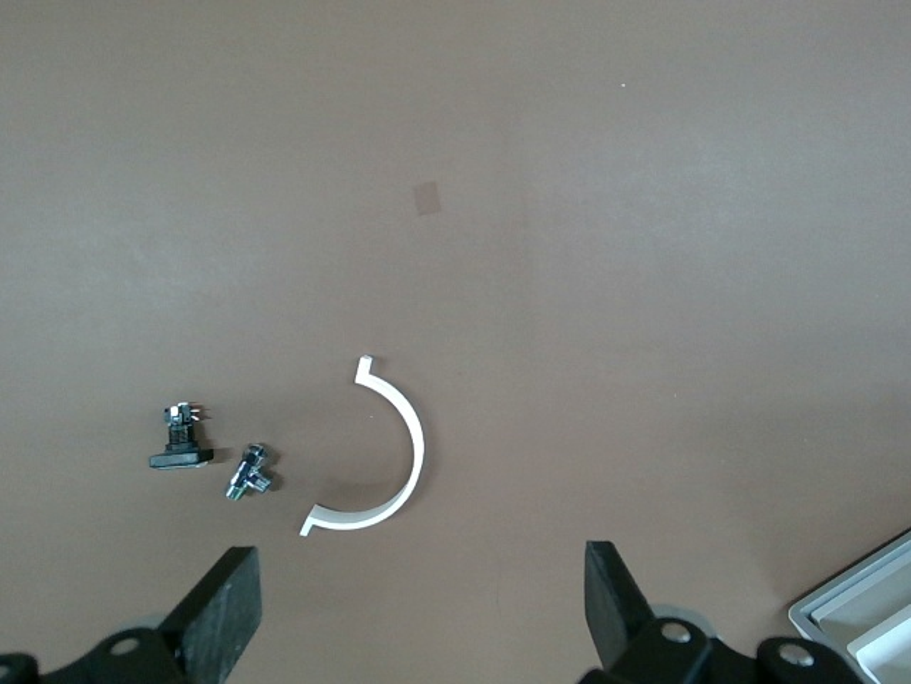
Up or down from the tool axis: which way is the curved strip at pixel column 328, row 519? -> down
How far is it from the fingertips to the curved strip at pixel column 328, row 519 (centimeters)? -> 43.0 centimeters
